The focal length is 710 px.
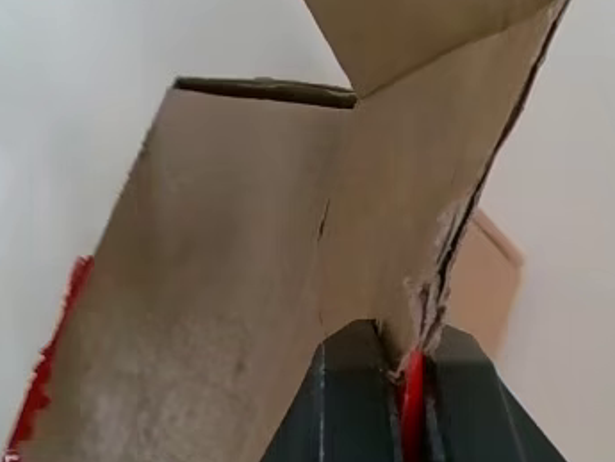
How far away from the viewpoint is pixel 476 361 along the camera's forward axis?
0.071 m

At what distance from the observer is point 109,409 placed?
5.72 inches

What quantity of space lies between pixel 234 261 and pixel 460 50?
6.2 cm

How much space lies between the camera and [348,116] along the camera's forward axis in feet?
0.466

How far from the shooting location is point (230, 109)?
15.5 cm

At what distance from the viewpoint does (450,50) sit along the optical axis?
10.2 cm

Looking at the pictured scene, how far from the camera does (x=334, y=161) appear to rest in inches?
5.48

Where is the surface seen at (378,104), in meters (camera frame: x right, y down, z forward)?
(0.013, -0.023, 0.129)

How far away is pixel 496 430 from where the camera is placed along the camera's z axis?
2.51 inches

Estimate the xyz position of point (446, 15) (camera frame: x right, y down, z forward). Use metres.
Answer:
(0.019, -0.029, 0.096)

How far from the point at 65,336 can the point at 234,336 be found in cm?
5.2

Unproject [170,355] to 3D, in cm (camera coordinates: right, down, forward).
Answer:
(-2.7, 2.4, 13.8)

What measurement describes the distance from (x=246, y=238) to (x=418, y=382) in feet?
0.245

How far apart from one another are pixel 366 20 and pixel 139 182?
7.7 centimetres

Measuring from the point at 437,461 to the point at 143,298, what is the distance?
0.311 feet

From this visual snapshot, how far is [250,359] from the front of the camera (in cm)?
12.8

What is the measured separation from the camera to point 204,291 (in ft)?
0.450
